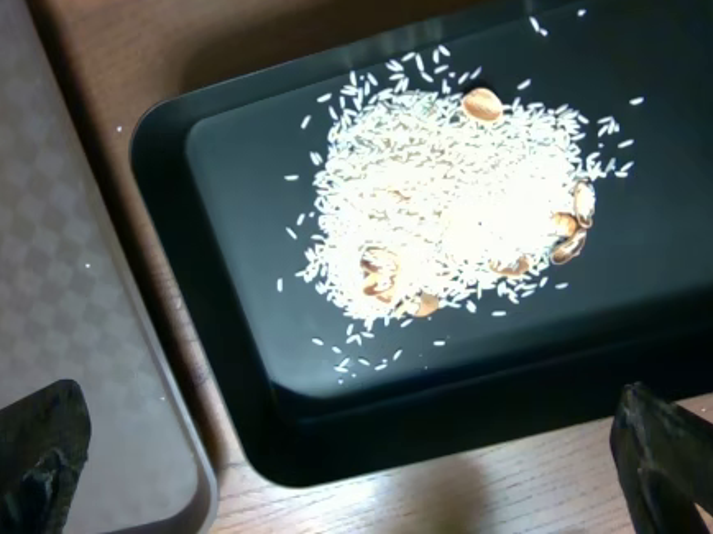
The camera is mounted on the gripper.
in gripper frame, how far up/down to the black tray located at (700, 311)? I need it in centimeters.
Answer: Shift 7.2 cm down.
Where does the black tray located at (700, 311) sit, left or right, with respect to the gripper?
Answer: Going by the photo, right.
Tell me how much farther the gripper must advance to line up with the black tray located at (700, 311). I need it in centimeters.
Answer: Close to 15.3 cm.
